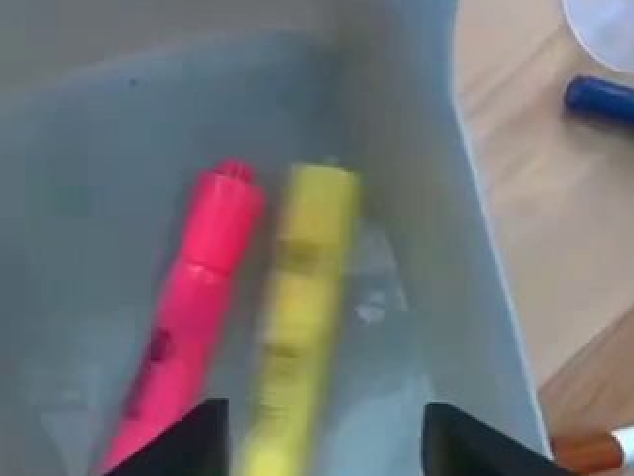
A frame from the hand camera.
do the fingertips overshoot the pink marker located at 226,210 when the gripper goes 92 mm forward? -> Yes
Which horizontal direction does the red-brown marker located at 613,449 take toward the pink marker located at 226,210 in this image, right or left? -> Left
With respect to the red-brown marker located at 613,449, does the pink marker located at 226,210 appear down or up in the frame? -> Up
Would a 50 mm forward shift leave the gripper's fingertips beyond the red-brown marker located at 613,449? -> No
